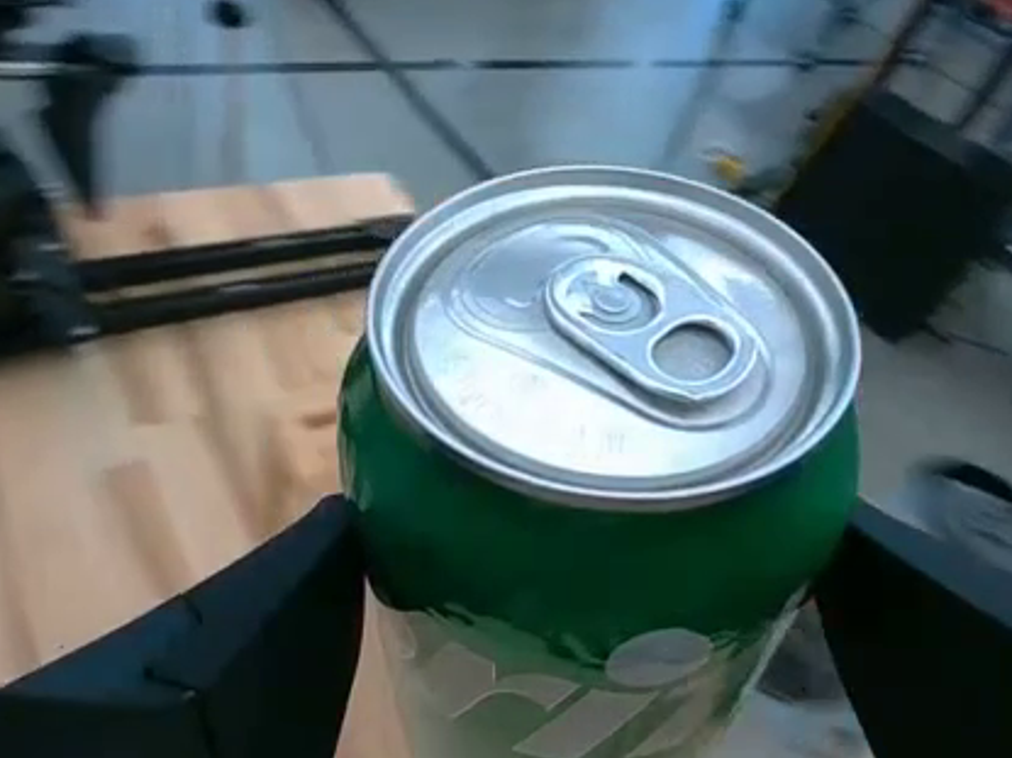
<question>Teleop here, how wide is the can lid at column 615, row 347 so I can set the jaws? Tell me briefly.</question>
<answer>The real width of the can lid at column 615, row 347 is roughly 5 centimetres.</answer>
